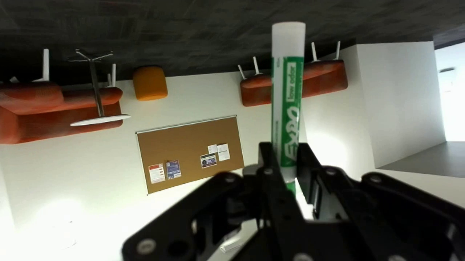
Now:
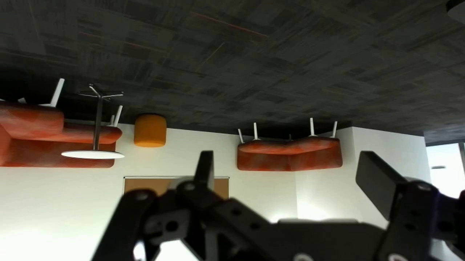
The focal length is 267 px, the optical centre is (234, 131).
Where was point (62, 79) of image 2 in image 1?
[46, 50]
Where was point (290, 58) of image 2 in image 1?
out of view
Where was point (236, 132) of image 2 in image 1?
[236, 69]
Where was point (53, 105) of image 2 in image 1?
[46, 78]
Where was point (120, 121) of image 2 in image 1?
[117, 79]
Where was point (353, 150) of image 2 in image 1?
[358, 70]
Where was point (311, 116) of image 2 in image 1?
[312, 41]
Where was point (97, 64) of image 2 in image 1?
[77, 29]
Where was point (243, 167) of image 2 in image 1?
[249, 103]
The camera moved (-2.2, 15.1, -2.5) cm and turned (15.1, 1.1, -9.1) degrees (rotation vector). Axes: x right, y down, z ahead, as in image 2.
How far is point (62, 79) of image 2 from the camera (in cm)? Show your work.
Match in image 1: (46, 50)
Lens distortion: small
With the camera's turn undone = (46, 50) rotated by (-15.1, -1.1, 9.1) degrees = (58, 94)
Parallax in y = 94 - 79 = 15 px
Pixels from centre = 94 - 131 = -37 px
Depth = (focal length * move down - pixels from centre * move ahead) / parallax = (267 * 15.1 - (-37) * (-2.5)) / 15 = (4031.7 - 92.5) / 15 = 3939.2 / 15 = 262.6 cm
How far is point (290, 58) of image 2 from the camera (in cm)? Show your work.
Match in image 1: out of view, so can't triangulate
Depth ≈ 227.2 cm
